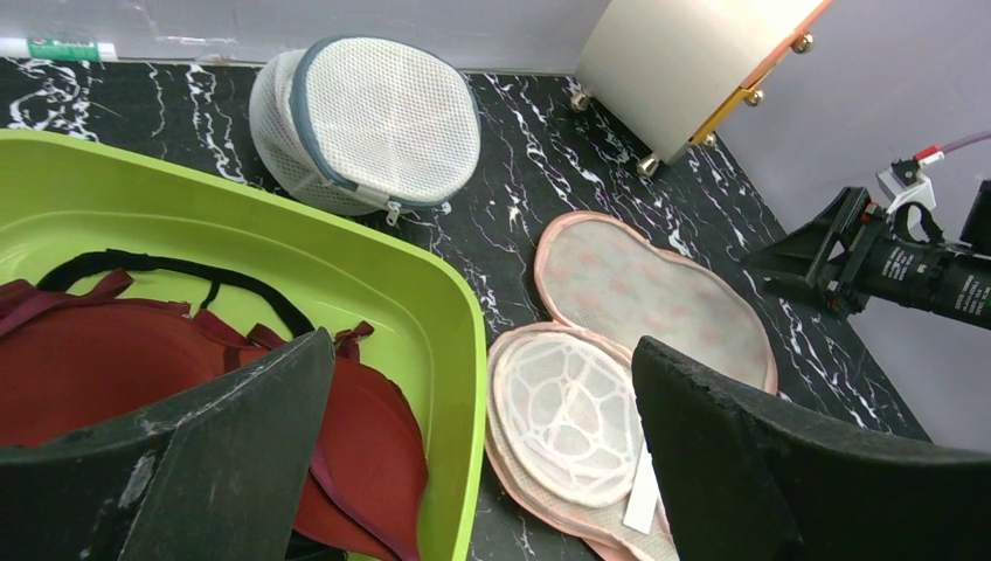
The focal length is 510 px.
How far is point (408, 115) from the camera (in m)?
0.42
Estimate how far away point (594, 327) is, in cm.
50.0
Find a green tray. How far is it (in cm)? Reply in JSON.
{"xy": [94, 198], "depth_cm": 33.9}
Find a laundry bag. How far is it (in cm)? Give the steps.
Position in the image: (362, 116)
Opposite edges: (250, 105), (479, 149)
Size in pixels = √((479 - 250)² + (149 - 105)²) = 233 px
Real size ≈ 19.3 cm
Depth = focal length × real size / size in pixels = 510 × 19.3 / 233 = 42.2 cm
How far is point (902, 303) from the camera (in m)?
0.44
